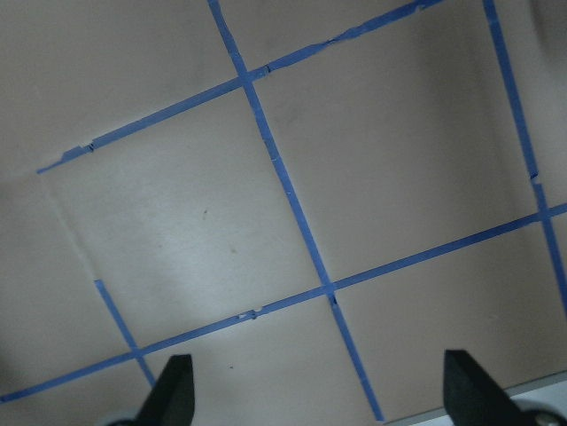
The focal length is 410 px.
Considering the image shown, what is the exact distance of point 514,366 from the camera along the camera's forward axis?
0.472 m

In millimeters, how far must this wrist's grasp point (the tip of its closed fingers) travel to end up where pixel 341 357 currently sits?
345

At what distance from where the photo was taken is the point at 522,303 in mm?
452

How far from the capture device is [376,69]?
1.313 ft

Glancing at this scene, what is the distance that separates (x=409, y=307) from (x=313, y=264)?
120mm

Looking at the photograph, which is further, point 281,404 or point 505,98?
point 281,404

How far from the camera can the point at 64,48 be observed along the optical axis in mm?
411

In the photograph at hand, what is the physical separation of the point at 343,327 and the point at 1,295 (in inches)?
16.04

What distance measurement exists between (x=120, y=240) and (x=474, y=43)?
0.419 meters

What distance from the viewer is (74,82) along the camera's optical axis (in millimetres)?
419

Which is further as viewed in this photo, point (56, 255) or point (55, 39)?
point (56, 255)

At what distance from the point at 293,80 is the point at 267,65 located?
0.096 ft

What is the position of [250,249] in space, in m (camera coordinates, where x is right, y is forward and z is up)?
(-0.042, 0.454, -0.044)

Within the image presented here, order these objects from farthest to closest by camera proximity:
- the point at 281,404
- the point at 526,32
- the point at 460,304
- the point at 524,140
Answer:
the point at 281,404 → the point at 460,304 → the point at 524,140 → the point at 526,32

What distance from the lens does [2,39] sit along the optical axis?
0.412 meters

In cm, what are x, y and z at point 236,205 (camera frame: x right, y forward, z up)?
(-5.7, 44.2, 0.5)

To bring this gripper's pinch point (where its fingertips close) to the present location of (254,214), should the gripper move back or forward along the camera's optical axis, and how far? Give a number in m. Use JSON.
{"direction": "forward", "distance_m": 0.284}

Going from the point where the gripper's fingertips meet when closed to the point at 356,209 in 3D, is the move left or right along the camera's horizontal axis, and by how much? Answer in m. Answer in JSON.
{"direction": "right", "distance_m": 0.062}

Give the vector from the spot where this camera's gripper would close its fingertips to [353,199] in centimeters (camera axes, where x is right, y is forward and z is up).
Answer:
(5.7, 27.4, 7.2)

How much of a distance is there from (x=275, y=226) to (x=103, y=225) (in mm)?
192

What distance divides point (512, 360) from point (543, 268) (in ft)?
0.380

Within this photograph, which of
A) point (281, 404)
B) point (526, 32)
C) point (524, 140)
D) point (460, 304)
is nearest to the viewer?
point (526, 32)

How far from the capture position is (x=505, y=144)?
41.1cm

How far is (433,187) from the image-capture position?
1.398ft

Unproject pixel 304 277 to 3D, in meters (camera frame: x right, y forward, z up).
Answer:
(0.018, 0.459, -0.075)

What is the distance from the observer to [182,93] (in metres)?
0.416
